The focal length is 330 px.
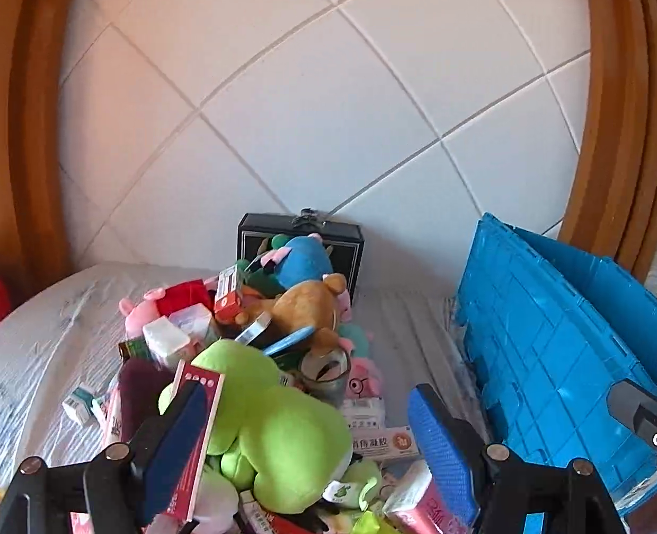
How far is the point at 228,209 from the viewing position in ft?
2.80

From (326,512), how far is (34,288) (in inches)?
43.26

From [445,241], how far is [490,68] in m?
0.53

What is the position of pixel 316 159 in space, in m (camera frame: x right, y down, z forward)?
(-0.028, -0.277, 0.810)

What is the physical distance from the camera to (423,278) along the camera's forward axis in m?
0.95

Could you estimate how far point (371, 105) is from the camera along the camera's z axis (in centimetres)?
75.6

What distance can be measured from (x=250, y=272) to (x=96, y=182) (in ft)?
2.03

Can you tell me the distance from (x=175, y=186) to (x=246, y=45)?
0.43 meters

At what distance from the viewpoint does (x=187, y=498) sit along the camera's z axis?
0.22m

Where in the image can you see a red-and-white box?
(201, 453)

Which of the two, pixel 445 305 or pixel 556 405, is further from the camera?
pixel 445 305

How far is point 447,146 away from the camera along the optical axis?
2.617 ft

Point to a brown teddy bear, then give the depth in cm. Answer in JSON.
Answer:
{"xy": [306, 307], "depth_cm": 51.8}

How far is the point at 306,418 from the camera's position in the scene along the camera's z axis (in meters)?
0.30

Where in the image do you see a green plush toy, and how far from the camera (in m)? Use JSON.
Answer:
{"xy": [263, 419], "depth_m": 0.294}

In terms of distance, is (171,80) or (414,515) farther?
(171,80)

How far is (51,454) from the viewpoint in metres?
0.31

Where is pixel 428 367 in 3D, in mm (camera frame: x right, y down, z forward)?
(214, 206, 642)

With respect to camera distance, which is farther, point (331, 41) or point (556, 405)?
point (331, 41)

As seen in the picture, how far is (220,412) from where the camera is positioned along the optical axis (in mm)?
293
